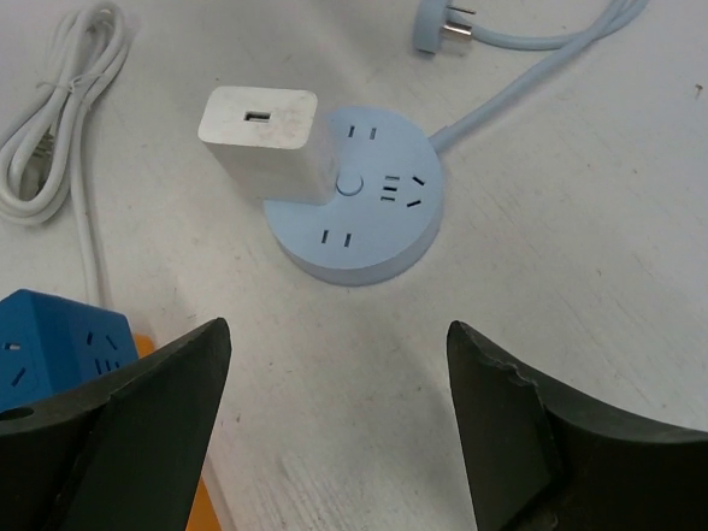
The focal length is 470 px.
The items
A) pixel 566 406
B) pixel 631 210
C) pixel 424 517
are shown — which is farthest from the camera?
pixel 631 210

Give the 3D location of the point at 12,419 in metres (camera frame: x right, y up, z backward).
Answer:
(-0.053, -0.024, -0.073)

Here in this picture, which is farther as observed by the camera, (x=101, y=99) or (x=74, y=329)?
(x=101, y=99)

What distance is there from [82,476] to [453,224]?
23.4 cm

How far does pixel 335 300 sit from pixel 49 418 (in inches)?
7.95

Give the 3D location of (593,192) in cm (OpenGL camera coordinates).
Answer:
(13.7, 4.2, -26.8)

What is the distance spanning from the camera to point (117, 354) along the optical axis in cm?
22.2

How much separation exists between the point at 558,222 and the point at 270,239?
6.64 inches

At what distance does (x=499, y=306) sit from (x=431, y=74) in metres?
0.16

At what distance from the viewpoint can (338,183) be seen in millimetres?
261

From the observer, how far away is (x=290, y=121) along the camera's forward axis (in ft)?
0.70

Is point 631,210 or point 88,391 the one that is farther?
point 631,210

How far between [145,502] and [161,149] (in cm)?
28.2

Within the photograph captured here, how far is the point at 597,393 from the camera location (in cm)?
23.3

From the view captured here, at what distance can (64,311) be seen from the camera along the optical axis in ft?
0.68

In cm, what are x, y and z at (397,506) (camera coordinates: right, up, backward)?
(2.2, -12.0, -23.0)

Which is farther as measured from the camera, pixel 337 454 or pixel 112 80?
pixel 112 80

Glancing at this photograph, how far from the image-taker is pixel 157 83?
34.8 centimetres

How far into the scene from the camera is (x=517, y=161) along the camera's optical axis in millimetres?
282

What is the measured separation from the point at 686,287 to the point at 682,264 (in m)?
0.01

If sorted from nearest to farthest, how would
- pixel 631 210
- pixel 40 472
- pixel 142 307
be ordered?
pixel 40 472, pixel 631 210, pixel 142 307

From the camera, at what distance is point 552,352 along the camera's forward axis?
243 millimetres

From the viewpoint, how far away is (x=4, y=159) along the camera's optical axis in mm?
289
